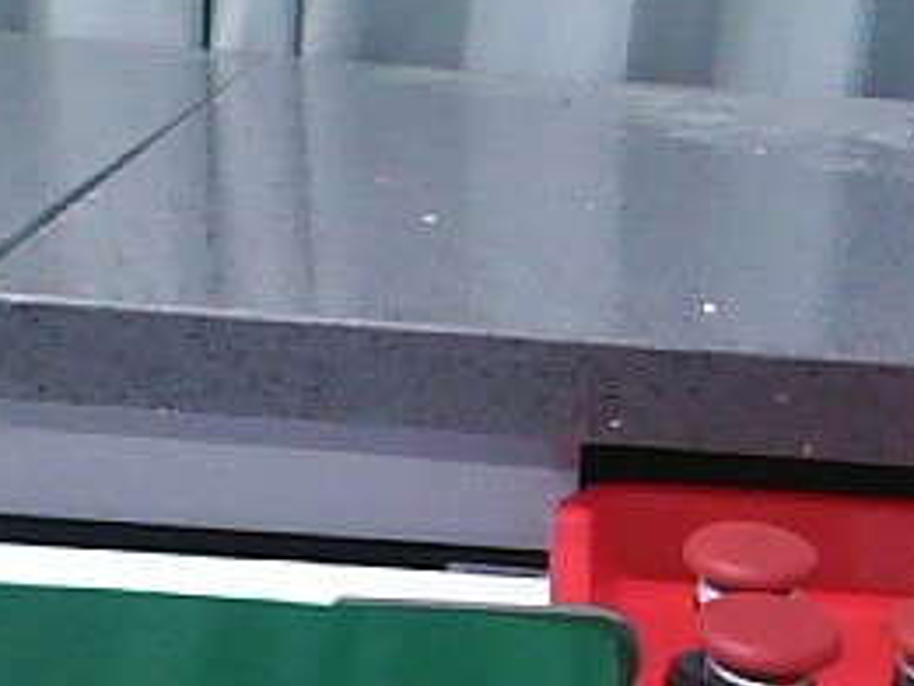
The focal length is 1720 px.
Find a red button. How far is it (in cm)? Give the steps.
Pixel: (765, 638)
Opposite edges: (702, 638), (842, 638)
Span in pixels = 842 − 702 = 140 px
Actual span ≈ 3.5 cm
Distance from the camera = focal length × actual span / span in pixels = 1720 × 3.5 / 140 = 43.0 cm
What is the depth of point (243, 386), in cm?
60.4
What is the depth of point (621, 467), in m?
0.630
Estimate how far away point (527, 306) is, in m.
0.626
